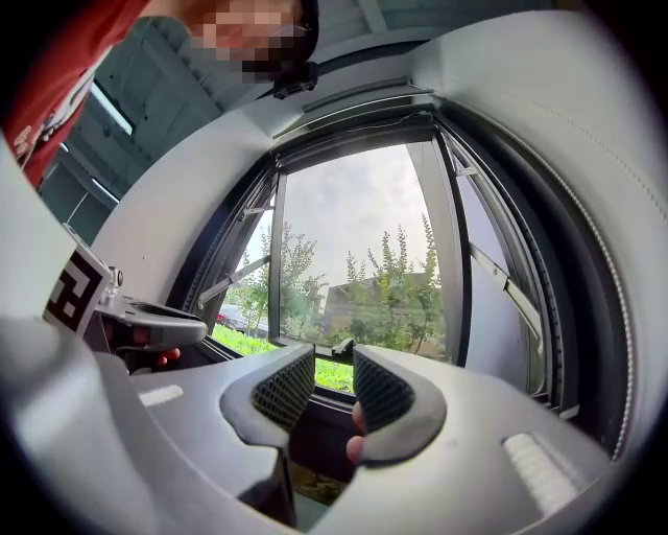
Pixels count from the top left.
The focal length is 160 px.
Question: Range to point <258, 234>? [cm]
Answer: roughly 59.4 centimeters

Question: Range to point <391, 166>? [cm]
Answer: roughly 49.5 centimeters

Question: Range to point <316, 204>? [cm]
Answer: roughly 59.7 centimeters

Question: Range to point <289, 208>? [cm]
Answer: roughly 64.8 centimeters

